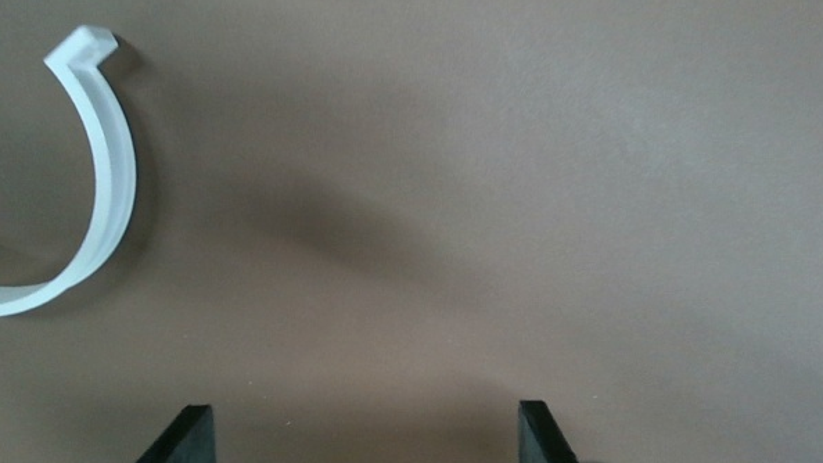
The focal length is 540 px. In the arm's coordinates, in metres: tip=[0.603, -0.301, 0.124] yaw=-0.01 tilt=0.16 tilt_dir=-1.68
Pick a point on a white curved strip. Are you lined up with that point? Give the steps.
White curved strip: at (75, 58)
Spot straight below the gripper: (386, 269)
Error right in the picture ≈ -0.140 m
Error up in the picture ≈ 0.113 m
Picture right, in the arm's axes = (cos(yaw), sin(yaw)) = (cos(-0.01), sin(-0.01)) = (1.000, -0.010)
Picture up, in the arm's axes = (-sin(yaw), cos(yaw)) = (0.010, 1.000)
Move = error right * picture right + error up * picture up = -0.140 * (1.000, -0.010) + 0.113 * (0.010, 1.000) = (-0.139, 0.114) m
Goal = tip + move = (0.603, -0.301) + (-0.139, 0.114) = (0.464, -0.187) m
Distance to move = sqrt((-0.139)^2 + 0.114^2) = 0.180 m
Lined up (within 0.02 m)? 0.180 >= 0.02, so no
